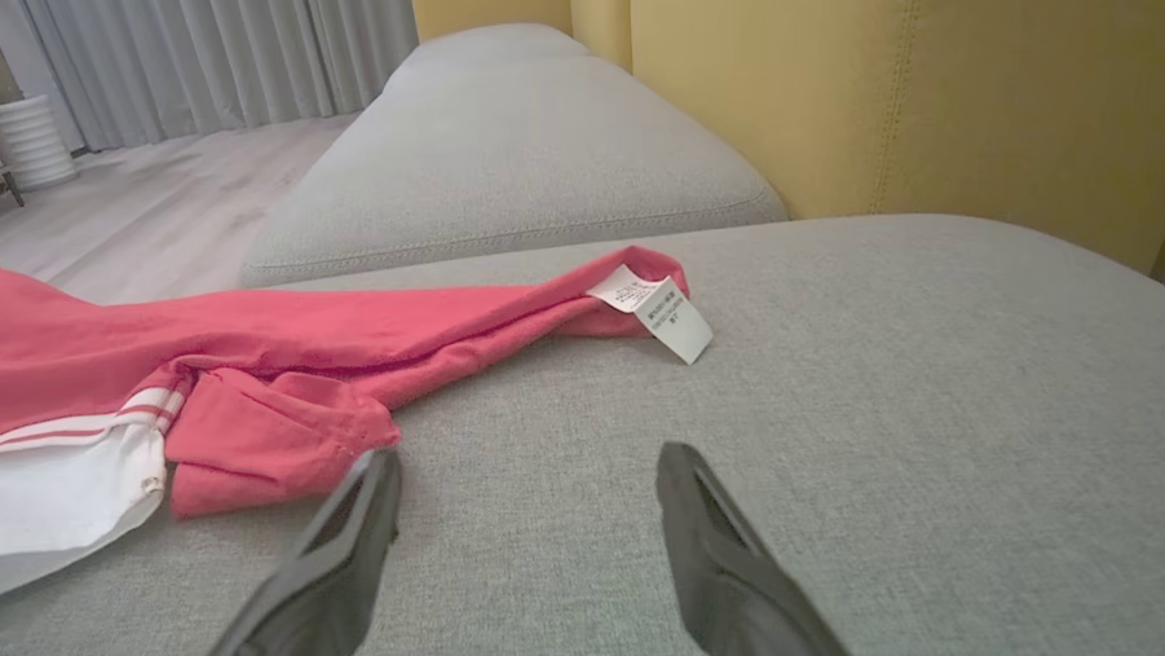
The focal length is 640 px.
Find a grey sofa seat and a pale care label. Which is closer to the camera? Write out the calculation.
Grey sofa seat: pixel (1027, 456), depth ≈ 21.3 cm
Pale care label: pixel (653, 300), depth ≈ 27.6 cm
Compare the depths: 21.3 < 27.6
Answer: grey sofa seat
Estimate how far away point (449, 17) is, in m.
2.472
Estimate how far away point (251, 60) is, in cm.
333.1
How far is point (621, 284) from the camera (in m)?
0.295
